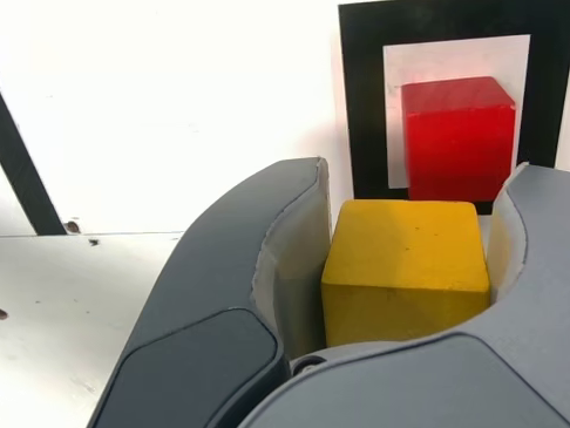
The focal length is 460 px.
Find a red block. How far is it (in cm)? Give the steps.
Location: (461, 142)
Endpoints: (405, 145), (515, 138)
Apparent size = sqrt((515 - 405)^2 + (145 - 138)^2) = 110 px
Real size: about 4.0 cm
Depth = focal length * real size / apparent size = 460 * 4.0 / 110 = 16.7 cm
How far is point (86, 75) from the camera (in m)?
0.217
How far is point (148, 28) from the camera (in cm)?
20.3
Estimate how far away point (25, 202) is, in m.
0.258
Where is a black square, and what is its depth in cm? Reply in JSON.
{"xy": [362, 100], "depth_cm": 21.1}
